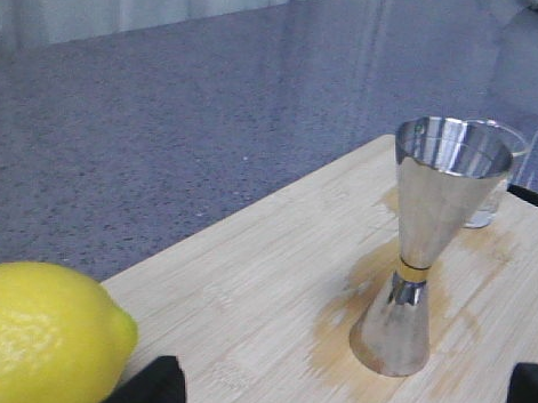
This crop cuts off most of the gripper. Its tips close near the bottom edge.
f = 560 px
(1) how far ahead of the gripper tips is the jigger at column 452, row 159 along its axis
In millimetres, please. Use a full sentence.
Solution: Measured along the approach axis, the fingertips are short of the jigger at column 452, row 159 by 133 mm.
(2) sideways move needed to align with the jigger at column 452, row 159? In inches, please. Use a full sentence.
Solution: The sideways correction needed to align the end effector with the jigger at column 452, row 159 is 1.8 in right.
